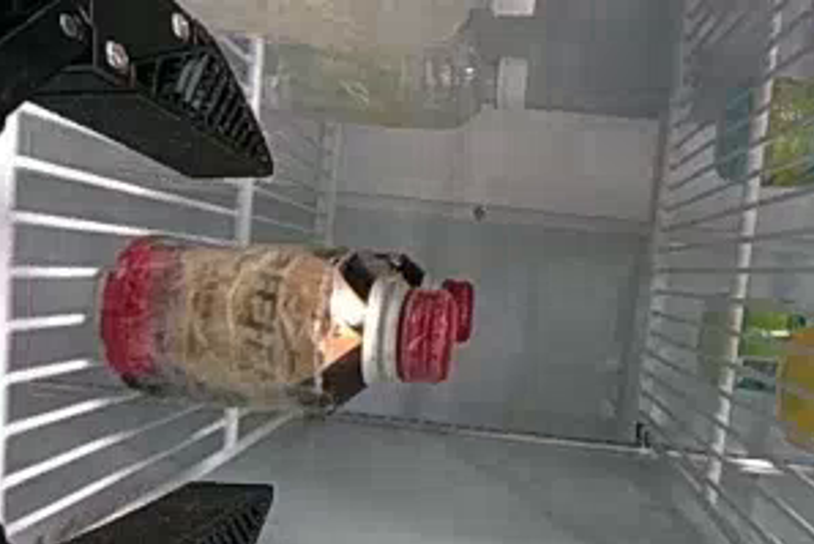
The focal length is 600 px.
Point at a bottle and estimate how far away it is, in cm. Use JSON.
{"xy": [260, 326], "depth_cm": 21.7}
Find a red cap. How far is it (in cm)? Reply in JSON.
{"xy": [430, 321], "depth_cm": 23.3}
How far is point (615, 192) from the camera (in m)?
0.50
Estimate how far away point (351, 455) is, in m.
0.41
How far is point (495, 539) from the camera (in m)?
0.30
